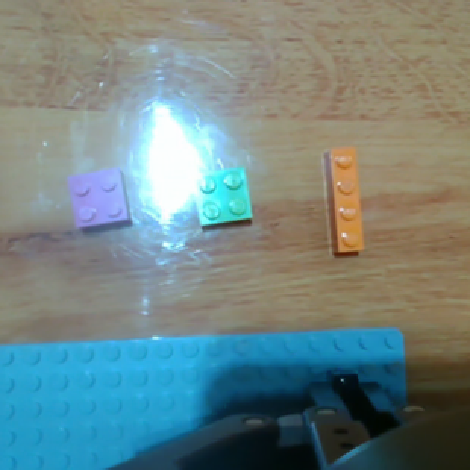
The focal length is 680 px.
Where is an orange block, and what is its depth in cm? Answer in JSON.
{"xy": [340, 155], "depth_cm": 21.3}
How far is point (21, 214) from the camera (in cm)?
21.4
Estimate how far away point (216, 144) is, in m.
0.22
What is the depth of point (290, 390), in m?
0.21
